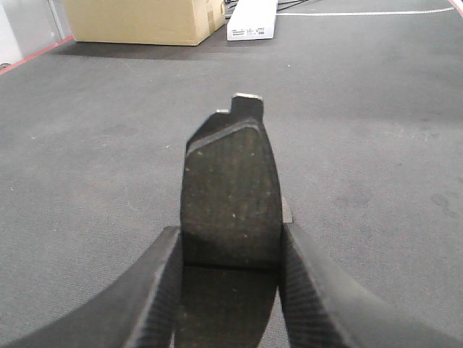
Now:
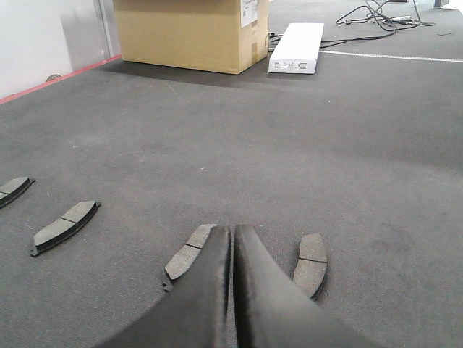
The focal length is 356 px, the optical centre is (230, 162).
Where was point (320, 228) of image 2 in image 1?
[285, 192]
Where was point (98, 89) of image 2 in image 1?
[52, 75]
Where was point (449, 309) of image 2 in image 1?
[406, 252]
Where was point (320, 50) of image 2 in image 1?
[277, 13]
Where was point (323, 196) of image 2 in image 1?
[286, 161]
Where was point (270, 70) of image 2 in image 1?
[228, 38]
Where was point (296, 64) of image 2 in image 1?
[254, 29]
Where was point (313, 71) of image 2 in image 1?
[272, 35]
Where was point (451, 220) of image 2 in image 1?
[405, 169]
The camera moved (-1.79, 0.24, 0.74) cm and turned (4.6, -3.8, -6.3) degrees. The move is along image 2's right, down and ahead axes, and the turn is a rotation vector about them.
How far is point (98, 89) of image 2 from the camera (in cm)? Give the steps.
In image 1: (52, 75)
Lens distortion: small
Without the rotation = (52, 75) rotated by (-4.6, 3.8, 6.3) degrees = (92, 90)
Parallax in x = 92 − 98 = -6 px, too small to triangulate
Depth ≈ 101.2 cm
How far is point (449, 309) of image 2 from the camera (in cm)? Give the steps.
In image 1: (406, 252)
Lens distortion: small
Without the rotation = (406, 252) rotated by (-4.6, 3.8, 6.3) degrees = (428, 308)
Parallax in x = 428 − 449 = -21 px
Pixels from centre = 428 − 230 = 198 px
Depth = (focal length × move right − pixels from centre × move ahead) ÷ parallax = (356 × (-1.79) − 198 × 0.74) ÷ (-21) = (-637.24 − 146.52) ÷ (-21) = -783.76 ÷ (-21) = 37.3 cm
